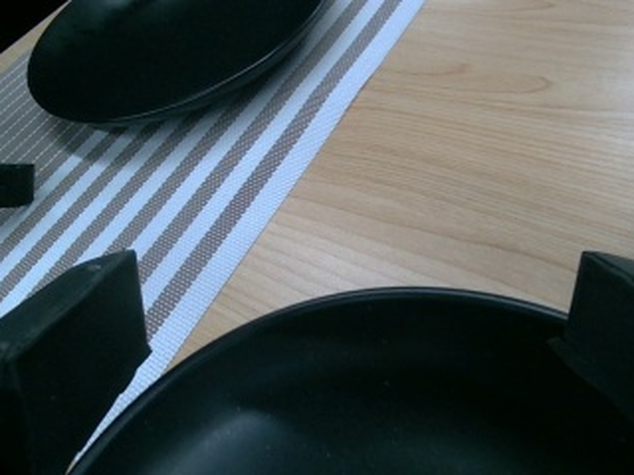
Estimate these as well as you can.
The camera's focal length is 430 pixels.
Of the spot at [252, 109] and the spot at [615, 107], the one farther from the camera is the spot at [252, 109].
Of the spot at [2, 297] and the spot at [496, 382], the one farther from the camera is the spot at [2, 297].
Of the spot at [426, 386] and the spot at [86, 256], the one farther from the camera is the spot at [86, 256].
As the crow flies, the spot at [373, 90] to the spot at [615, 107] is 0.113 metres.
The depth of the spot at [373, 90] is 0.233 metres.
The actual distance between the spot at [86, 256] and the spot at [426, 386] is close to 0.176 metres.
